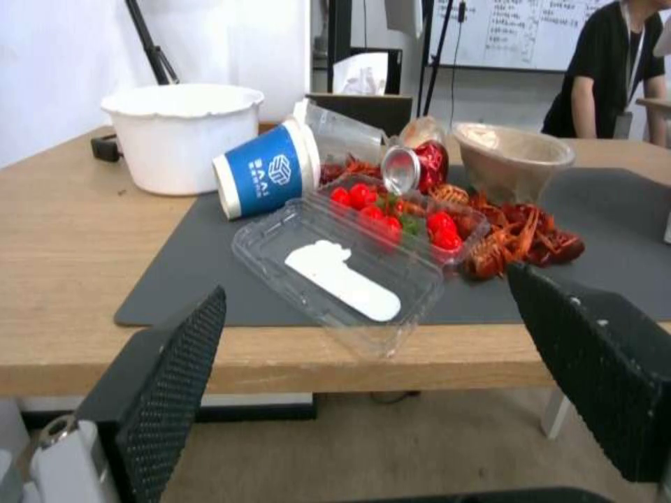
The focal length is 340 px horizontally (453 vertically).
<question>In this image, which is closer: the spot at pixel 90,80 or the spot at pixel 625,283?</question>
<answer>The spot at pixel 625,283 is nearer.</answer>
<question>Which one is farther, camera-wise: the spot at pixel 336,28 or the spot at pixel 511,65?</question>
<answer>Looks like the spot at pixel 511,65.</answer>
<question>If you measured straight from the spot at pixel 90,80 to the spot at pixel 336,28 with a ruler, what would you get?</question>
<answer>Around 23.7 inches, point to point.</answer>
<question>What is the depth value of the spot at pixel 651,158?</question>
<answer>Approximately 27.4 inches.</answer>
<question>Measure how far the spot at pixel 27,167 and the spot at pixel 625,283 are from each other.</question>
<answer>They're about 31.7 inches apart.</answer>
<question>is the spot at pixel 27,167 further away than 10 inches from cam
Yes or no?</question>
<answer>Yes</answer>
